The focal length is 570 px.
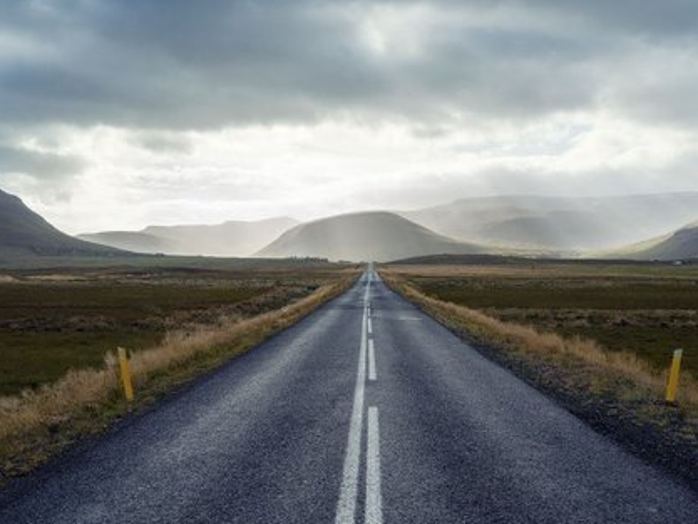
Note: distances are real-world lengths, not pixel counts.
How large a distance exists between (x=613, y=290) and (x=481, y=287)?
15.9 metres

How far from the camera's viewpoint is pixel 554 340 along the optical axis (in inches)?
783

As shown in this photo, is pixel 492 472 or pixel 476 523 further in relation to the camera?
pixel 492 472

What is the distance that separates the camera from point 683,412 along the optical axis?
10.6 meters

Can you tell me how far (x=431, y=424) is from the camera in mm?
9569

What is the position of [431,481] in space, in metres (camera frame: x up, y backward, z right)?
(-2.70, -6.88, 1.01)

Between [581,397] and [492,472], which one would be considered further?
[581,397]

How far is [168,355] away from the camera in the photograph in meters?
16.4

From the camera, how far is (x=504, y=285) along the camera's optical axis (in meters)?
77.9

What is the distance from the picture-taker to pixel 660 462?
305 inches

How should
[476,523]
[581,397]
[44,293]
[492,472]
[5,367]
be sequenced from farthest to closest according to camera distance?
[44,293], [5,367], [581,397], [492,472], [476,523]

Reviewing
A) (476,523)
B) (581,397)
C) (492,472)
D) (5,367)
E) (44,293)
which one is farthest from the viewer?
(44,293)

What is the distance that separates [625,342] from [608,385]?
16.2 metres

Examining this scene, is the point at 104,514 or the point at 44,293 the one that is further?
the point at 44,293

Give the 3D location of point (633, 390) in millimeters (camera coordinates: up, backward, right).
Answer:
(-2864, -12281, 6290)

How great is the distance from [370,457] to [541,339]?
557 inches

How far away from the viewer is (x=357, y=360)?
53.5ft

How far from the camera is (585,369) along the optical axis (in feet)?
49.2

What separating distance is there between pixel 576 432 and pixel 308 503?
5.09 m

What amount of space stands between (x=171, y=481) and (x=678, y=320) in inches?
1510

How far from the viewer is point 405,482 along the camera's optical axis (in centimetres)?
684

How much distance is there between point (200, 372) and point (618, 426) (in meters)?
10.1

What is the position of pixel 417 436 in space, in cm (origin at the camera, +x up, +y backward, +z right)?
(-276, -890, 109)
